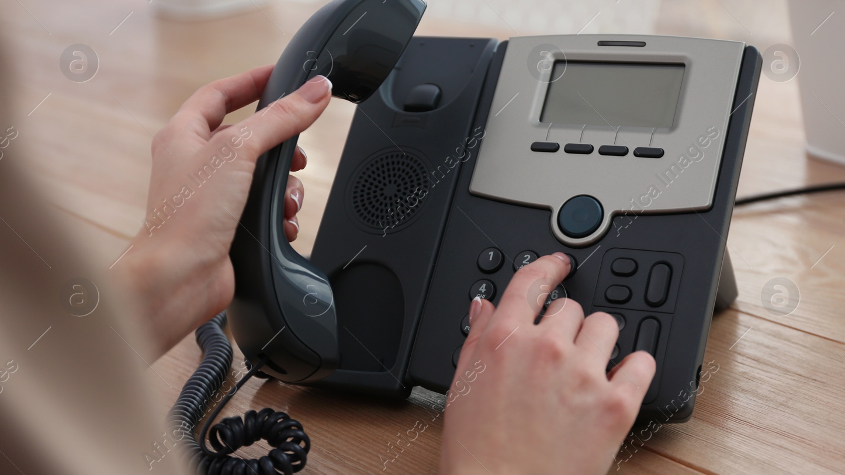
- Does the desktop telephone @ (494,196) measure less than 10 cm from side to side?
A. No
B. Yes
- A
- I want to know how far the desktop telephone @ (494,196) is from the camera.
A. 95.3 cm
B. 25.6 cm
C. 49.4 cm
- C
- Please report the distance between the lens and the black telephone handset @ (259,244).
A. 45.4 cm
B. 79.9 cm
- A
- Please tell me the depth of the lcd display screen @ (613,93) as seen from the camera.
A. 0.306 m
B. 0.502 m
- B
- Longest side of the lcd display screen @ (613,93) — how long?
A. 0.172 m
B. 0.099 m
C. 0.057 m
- C
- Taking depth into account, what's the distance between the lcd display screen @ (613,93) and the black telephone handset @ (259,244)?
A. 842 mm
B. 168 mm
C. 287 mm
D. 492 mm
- B
